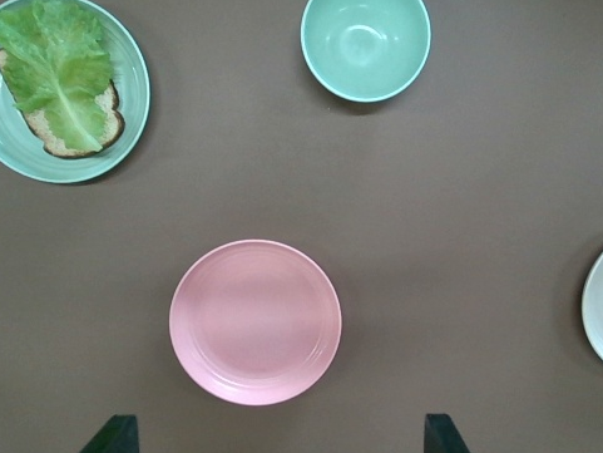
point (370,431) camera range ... 600 millimetres
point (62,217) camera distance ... 572 millimetres
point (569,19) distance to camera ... 558 millimetres
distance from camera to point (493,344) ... 592 millimetres
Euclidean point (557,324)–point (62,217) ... 613 millimetres
